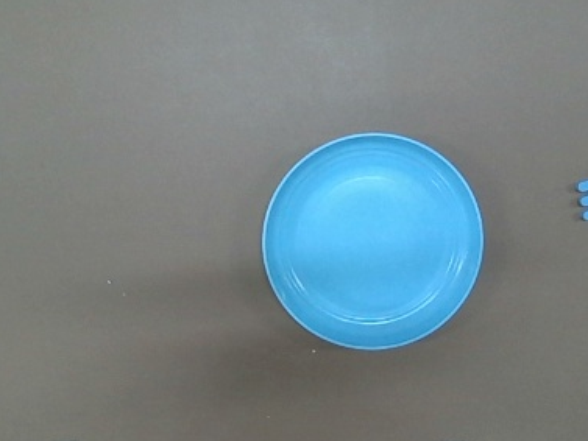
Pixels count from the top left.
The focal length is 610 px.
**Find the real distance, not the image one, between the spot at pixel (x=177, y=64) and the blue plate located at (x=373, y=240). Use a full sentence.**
distance from the spot at pixel (x=177, y=64) to the blue plate located at (x=373, y=240) is roughly 24.0 cm

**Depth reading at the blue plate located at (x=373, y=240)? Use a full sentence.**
From the look of it, the blue plate located at (x=373, y=240) is 55.9 cm from the camera.

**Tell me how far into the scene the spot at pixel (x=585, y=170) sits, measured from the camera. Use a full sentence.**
Along the camera's viewing axis, the spot at pixel (x=585, y=170) is 55.2 cm out.

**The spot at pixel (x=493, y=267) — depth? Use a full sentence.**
Seen from the camera, the spot at pixel (x=493, y=267) lies at a depth of 56.5 cm.

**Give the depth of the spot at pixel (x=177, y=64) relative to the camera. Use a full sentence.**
Seen from the camera, the spot at pixel (x=177, y=64) lies at a depth of 54.6 cm.

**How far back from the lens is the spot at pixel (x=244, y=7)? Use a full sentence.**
The depth of the spot at pixel (x=244, y=7) is 53.9 cm.

